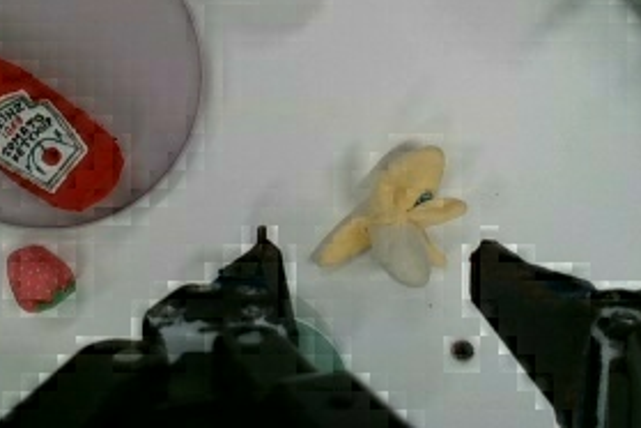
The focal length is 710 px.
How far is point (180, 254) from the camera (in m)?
0.572
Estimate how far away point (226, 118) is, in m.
0.579
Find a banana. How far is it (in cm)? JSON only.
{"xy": [396, 212], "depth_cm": 56.5}
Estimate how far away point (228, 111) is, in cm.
58.0
